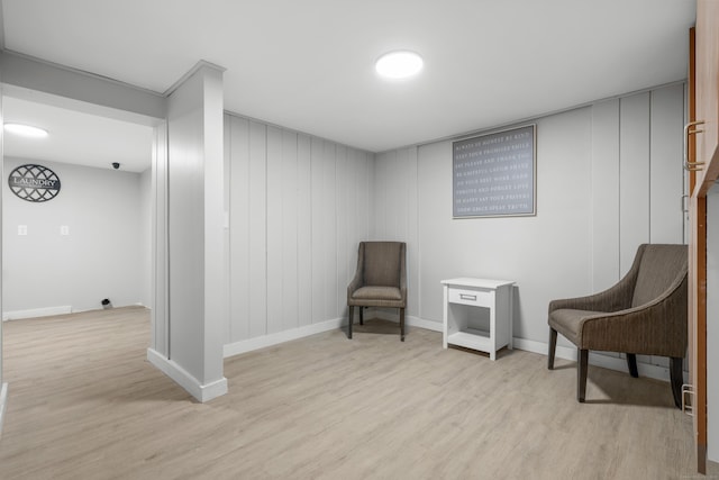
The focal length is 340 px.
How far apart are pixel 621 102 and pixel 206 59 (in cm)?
317

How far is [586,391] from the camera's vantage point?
93.0 inches

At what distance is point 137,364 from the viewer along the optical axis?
292 centimetres

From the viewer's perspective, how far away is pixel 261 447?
1.75m

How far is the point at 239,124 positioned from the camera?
322 centimetres

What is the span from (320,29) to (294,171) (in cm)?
190

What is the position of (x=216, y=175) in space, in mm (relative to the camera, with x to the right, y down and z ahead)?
(-980, -438, 2305)

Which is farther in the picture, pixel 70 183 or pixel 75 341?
pixel 70 183

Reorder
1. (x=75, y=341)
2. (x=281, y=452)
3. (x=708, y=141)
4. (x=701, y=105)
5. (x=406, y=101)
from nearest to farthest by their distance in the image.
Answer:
(x=708, y=141)
(x=701, y=105)
(x=281, y=452)
(x=406, y=101)
(x=75, y=341)

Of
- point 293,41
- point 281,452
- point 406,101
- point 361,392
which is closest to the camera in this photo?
point 281,452

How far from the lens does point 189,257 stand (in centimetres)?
242

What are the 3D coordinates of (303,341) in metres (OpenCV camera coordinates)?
(-0.59, 1.07, 3.57)

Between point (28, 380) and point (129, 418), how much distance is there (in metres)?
1.26

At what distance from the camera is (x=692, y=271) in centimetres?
164

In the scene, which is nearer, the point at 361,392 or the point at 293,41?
the point at 293,41

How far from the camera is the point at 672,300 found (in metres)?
2.02

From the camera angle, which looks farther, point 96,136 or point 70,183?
point 70,183

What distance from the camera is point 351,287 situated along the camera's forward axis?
12.0 ft

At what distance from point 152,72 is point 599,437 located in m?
3.60

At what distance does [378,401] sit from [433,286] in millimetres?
2004

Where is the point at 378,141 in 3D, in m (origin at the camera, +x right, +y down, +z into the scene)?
(0.22, -1.19, 4.04)

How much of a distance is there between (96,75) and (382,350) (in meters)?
3.19

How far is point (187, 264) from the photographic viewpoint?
245cm
